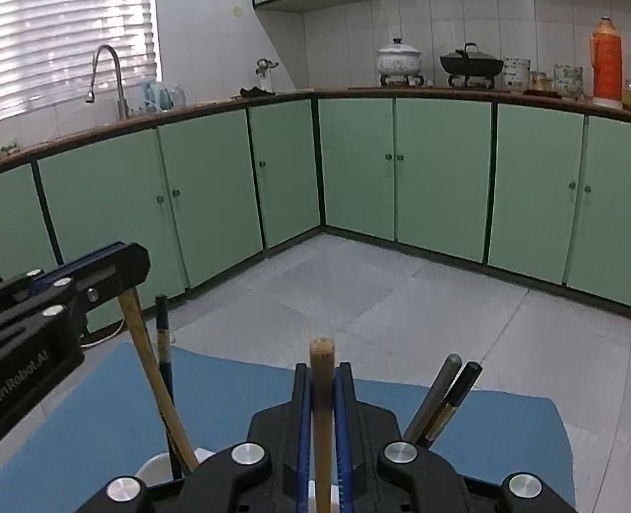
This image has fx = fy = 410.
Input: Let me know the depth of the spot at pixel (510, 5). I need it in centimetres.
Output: 157.6 cm
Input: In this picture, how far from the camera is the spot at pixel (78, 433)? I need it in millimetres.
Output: 378 mm
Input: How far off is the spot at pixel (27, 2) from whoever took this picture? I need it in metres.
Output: 1.219 m
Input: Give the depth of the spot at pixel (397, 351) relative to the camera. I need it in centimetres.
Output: 129.1 cm
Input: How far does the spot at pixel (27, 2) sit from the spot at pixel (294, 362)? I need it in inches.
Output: 77.8 in
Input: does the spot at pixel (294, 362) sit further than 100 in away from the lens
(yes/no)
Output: No
